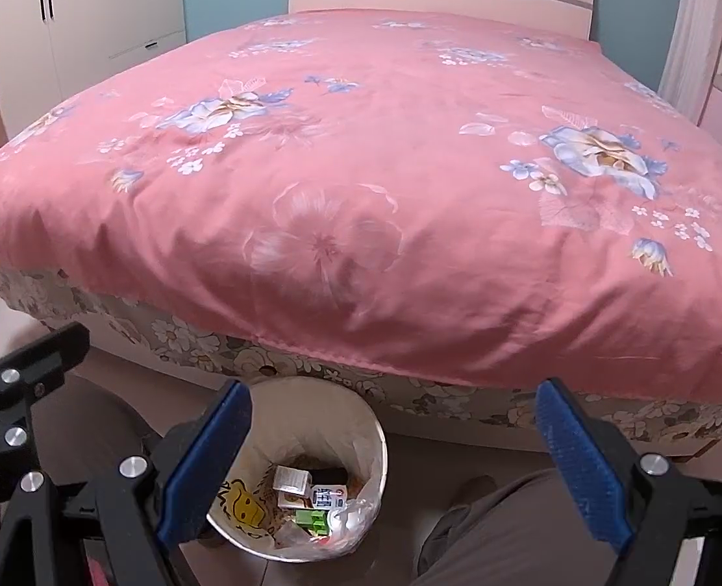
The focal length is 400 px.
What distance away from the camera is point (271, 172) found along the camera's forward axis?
40.9cm

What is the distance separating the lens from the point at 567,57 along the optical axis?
118.7 cm

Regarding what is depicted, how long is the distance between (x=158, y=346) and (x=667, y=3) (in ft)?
9.11

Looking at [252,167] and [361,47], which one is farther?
[361,47]

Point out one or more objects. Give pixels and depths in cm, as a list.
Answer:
- pale floor (429, 458): 72.4 cm
- bed (396, 193): 37.8 cm

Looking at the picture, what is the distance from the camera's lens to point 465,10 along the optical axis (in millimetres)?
1771

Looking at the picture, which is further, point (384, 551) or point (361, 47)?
point (361, 47)

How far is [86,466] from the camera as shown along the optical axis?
0.26 meters

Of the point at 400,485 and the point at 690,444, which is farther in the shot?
the point at 400,485

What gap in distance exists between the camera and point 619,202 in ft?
1.30

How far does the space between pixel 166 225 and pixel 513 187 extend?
1.227ft

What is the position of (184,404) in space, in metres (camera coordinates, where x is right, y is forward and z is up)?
(-0.399, 0.809, -0.250)

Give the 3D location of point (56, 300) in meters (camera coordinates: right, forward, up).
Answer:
(-0.545, 0.557, -0.017)

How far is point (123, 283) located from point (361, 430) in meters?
0.37

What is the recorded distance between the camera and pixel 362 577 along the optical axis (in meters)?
0.56

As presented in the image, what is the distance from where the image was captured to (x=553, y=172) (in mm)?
407

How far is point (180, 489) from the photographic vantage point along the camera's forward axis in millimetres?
71

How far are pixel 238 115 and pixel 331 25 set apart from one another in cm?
123.0
